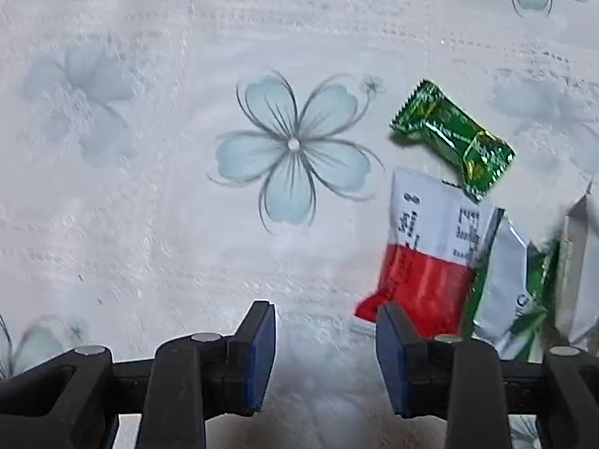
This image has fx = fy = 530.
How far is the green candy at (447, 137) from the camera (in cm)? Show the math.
Physical size ≈ 5.8 cm
Edges: (404, 103), (499, 178)
Size in the image = √((499 - 404)² + (178 - 103)²) = 121 px
Distance = focal length × physical size / size in the image = 530 × 5.8 / 121 = 25.4 cm
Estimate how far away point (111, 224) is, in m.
0.237
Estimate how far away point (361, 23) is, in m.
0.272
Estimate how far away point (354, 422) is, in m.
0.218
